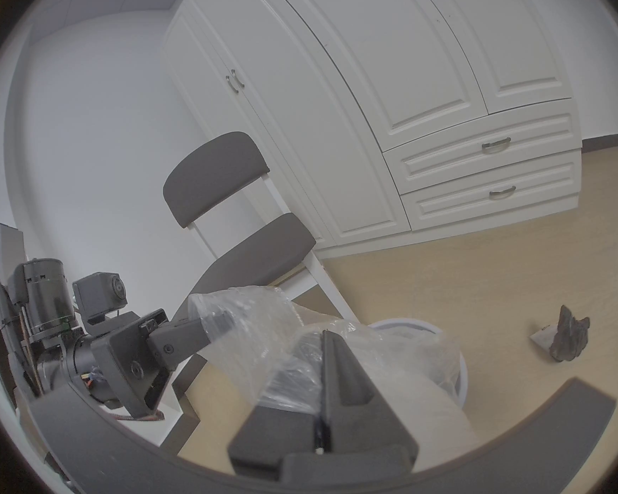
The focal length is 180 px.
Of the spot at pixel 180,189 and the spot at pixel 392,99, the lower depth value goes to the spot at pixel 392,99.
In this image, the depth of the spot at pixel 468,150 is roughly 0.435 meters.
The spot at pixel 341,79 is at a depth of 0.481 meters.
Out of the spot at pixel 259,204 and the spot at pixel 393,238, the one further from the camera is the spot at pixel 259,204.
The distance between the lens and the spot at pixel 342,267 is 0.971 meters.
